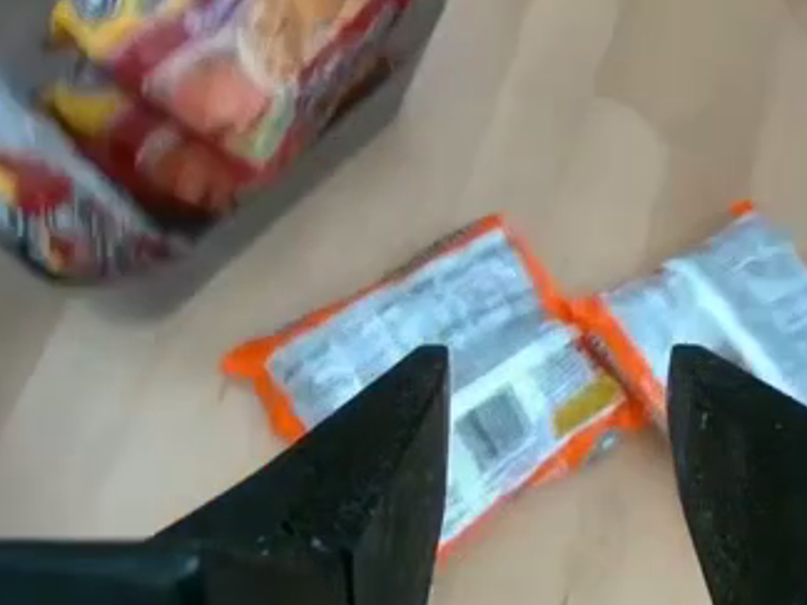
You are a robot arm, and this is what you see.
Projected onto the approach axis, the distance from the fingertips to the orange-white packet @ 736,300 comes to 24.2 centimeters.
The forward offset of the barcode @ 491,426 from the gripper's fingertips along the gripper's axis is 18.5 centimeters.
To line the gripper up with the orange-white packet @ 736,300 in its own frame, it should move 10.7 centimeters right and 9.9 centimeters down.
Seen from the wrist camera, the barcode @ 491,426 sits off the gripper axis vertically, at 13.0 centimeters down.
